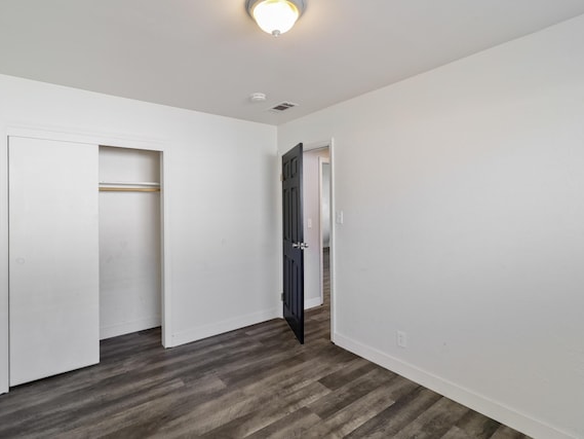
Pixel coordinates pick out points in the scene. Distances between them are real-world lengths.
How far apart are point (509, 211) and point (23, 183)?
3.62m

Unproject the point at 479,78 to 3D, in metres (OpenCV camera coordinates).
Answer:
(1.29, -0.97, 2.21)

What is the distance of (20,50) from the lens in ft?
6.83

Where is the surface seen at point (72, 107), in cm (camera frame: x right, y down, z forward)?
(-191, -97, 272)

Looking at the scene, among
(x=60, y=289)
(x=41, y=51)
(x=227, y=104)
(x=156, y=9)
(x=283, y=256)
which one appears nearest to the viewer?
(x=156, y=9)

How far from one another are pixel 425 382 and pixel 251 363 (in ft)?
4.84

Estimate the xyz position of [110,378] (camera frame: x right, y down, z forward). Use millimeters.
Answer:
(-1528, 1339, 2643)

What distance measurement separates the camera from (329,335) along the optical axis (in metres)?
3.52

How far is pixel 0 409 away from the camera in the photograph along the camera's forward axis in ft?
7.27

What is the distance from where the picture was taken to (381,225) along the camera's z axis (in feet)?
9.40

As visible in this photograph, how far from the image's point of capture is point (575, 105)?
1.84 metres

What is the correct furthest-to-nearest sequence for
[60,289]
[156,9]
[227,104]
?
1. [227,104]
2. [60,289]
3. [156,9]

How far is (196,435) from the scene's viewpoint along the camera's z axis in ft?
6.48

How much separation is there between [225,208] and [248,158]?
0.68 m

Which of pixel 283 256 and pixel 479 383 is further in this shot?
pixel 283 256

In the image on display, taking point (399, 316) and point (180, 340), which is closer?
point (399, 316)

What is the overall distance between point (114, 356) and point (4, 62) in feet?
8.53

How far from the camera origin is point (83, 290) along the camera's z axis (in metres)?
2.81

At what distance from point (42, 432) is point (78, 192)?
1.79 m

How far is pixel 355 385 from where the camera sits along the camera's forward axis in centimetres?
255

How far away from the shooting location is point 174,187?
3289 millimetres

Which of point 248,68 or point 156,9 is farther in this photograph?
point 248,68

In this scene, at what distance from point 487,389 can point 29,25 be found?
3671 millimetres
